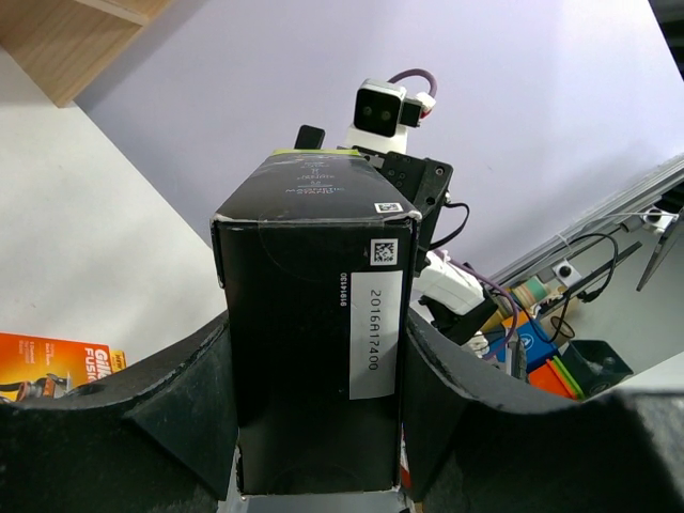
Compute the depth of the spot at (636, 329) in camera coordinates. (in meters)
2.475 m

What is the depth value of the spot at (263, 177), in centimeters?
15.0 cm

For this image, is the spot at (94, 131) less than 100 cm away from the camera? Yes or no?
Yes

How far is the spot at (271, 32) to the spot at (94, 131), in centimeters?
36.4 cm

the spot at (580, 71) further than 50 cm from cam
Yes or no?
Yes

